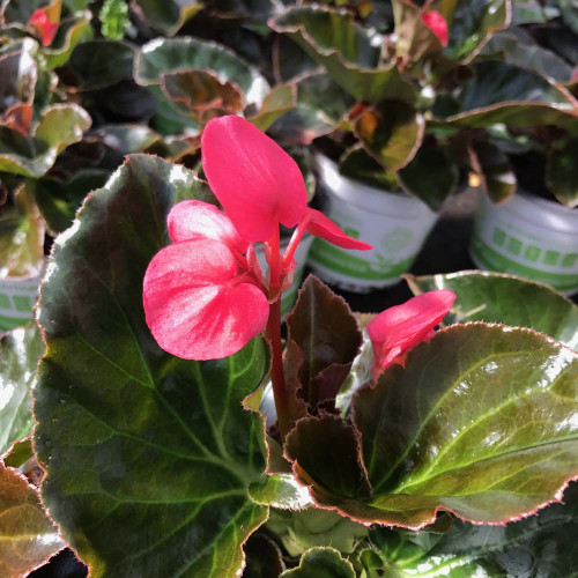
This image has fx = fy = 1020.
Query: What's the camera's distance to the pink begonia flower at (x=222, y=250)? I need it in meters. Leave out the unit.
Result: 0.231
Query: What's the camera's distance to pixel (x=7, y=193)? I need it in meters. Leave out the unit.
Result: 0.505
Query: What's the camera's distance to the green leaf at (x=343, y=52)? I need it in meters. Leave out the unit.
Result: 0.608
Query: What's the camera's distance to the plant pot at (x=370, y=227)? I need it in meters. Leave out the unit.
Result: 0.607
Query: What's the camera's distance to the pink flower petal at (x=252, y=178)? I need it in meters. Leave out the unit.
Result: 0.227
Query: What's the camera's distance to the flower stem at (x=276, y=338)? I need it in meters. Leave out the unit.
Result: 0.258
Query: Tell me how far it is between the green leaf at (x=343, y=52) and the plant pot at (x=370, y=227). I need it in meters. Leave out the unit.
Result: 0.106
Query: Where along the depth axis is pixel (x=556, y=367), counting from the camera? I need it in meters. Leave out the unit.
Result: 0.257
